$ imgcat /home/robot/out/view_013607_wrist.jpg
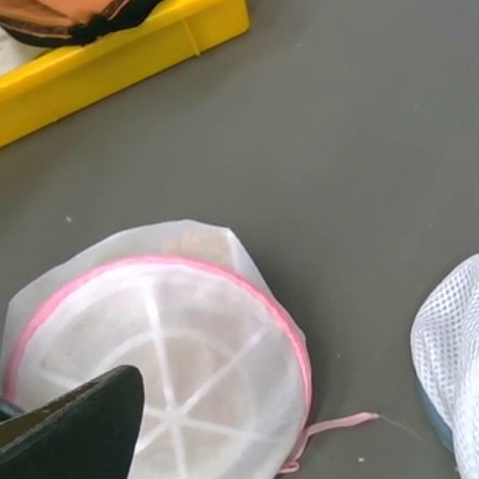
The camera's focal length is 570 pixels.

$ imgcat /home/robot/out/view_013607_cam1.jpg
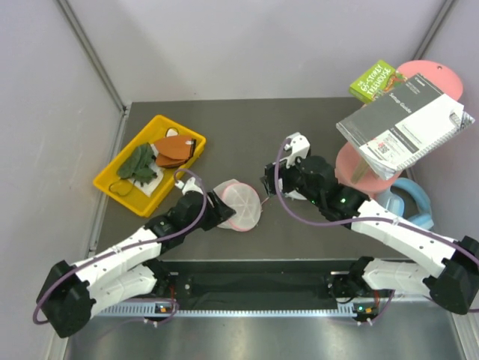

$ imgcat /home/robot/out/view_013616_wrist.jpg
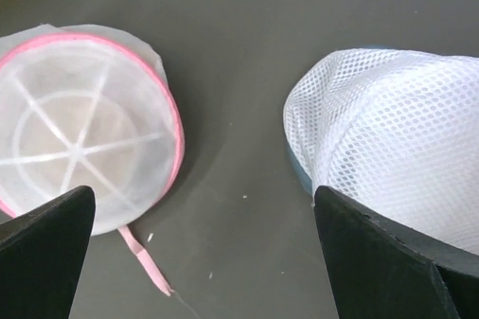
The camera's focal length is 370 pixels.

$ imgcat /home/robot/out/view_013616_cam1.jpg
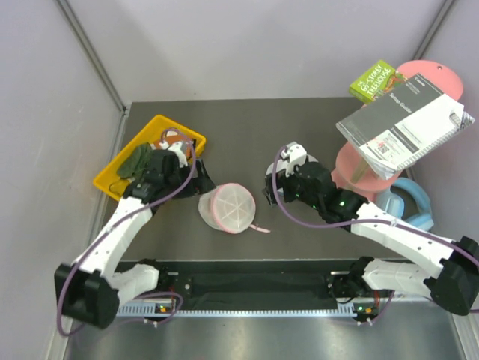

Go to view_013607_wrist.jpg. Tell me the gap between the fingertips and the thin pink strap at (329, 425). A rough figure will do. The gap between the jaw tips and the thin pink strap at (329, 425) is about 8 in.
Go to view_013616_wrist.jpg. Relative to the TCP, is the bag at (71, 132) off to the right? No.
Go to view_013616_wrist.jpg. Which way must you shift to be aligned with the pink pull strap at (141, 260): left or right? With respect to the fingers, the pink pull strap at (141, 260) is located on the left.
